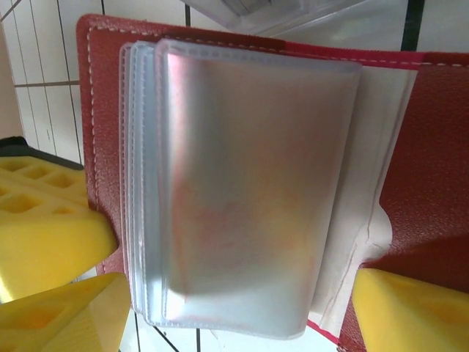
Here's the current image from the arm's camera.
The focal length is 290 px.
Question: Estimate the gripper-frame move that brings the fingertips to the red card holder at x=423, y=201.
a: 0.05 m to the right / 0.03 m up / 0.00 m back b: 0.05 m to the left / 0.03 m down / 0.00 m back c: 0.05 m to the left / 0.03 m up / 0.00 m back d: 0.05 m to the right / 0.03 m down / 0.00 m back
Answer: a

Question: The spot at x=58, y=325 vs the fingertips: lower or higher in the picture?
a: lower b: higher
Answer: a

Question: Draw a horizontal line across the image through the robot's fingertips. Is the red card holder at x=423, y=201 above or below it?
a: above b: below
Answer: a

